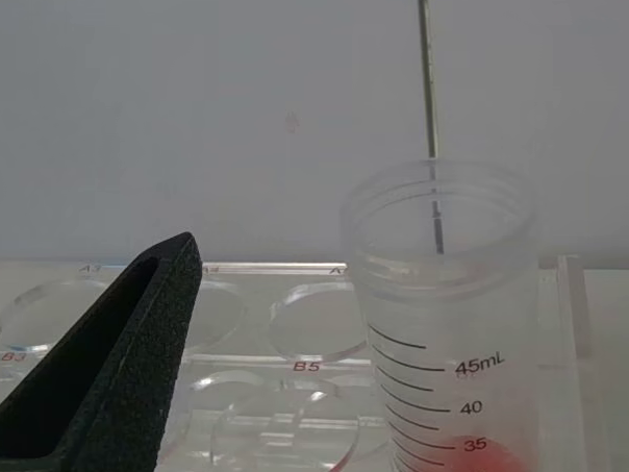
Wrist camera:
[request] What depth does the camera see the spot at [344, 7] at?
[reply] Approx. 25.5 cm
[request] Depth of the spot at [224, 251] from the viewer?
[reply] Approx. 33.0 cm
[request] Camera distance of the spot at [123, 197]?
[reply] Approx. 33.0 cm
